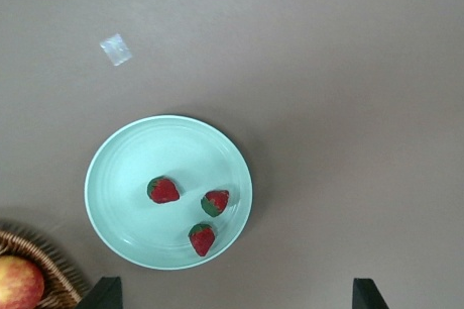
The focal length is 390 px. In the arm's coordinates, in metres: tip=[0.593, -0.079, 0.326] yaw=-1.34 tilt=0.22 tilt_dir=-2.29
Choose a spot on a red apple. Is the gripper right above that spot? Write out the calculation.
Red apple: pixel (2, 289)
Spot straight below the gripper: (219, 119)
Gap right in the image ≈ -0.244 m
Gap up in the image ≈ -0.156 m
Image right, in the arm's axes = (cos(yaw), sin(yaw)) = (cos(-1.34), sin(-1.34)) = (0.229, -0.973)
Image up, in the arm's axes = (-sin(yaw), cos(yaw)) = (0.973, 0.229)
Move = gap right · image right + gap up · image up = -0.244 · (0.229, -0.973) + (-0.156) · (0.973, 0.229) = (-0.208, 0.202) m
Goal = tip + move = (0.593, -0.079) + (-0.208, 0.202) = (0.385, 0.123) m
Length of the move = √((-0.208)² + 0.202²) = 0.290 m
Lined up (within 0.02 m)? 0.290 ≥ 0.02, so no
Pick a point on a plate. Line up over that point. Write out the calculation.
Plate: pixel (119, 196)
Spot straight below the gripper: (219, 119)
Gap right in the image ≈ -0.129 m
Gap up in the image ≈ -0.088 m
Image right, in the arm's axes = (cos(yaw), sin(yaw)) = (cos(-1.34), sin(-1.34)) = (0.229, -0.973)
Image up, in the arm's axes = (-sin(yaw), cos(yaw)) = (0.973, 0.229)
Move = gap right · image right + gap up · image up = -0.129 · (0.229, -0.973) + (-0.088) · (0.973, 0.229) = (-0.115, 0.105) m
Goal = tip + move = (0.593, -0.079) + (-0.115, 0.105) = (0.478, 0.026) m
Length of the move = √((-0.115)² + 0.105²) = 0.156 m
Lined up before moving (within 0.02 m)? 0.156 ≥ 0.02, so no
